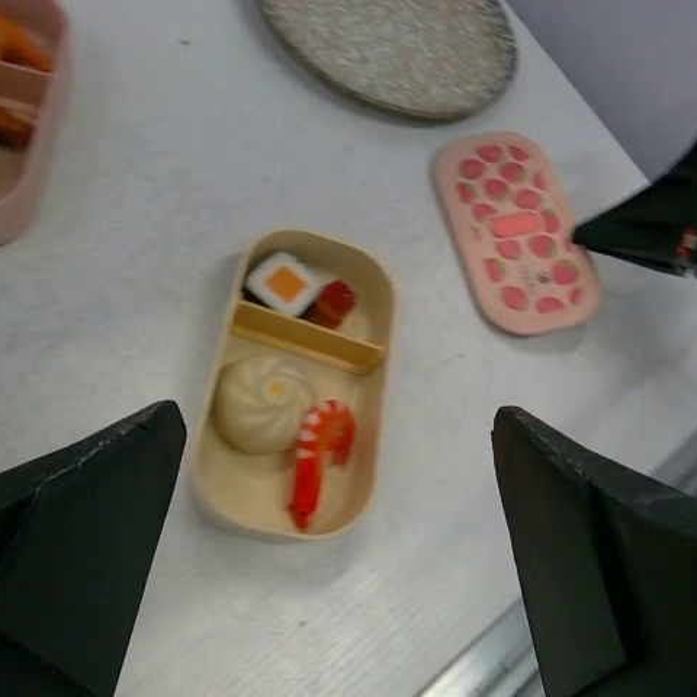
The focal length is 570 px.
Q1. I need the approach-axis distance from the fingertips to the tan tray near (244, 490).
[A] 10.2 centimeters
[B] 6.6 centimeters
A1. [B] 6.6 centimeters

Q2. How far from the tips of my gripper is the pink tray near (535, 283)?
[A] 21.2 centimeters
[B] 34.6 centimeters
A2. [B] 34.6 centimeters

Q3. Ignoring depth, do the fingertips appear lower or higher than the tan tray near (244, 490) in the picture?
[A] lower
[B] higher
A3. [B] higher

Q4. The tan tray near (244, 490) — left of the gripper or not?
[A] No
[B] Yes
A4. [B] Yes

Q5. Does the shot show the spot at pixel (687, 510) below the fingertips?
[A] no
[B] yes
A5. [B] yes

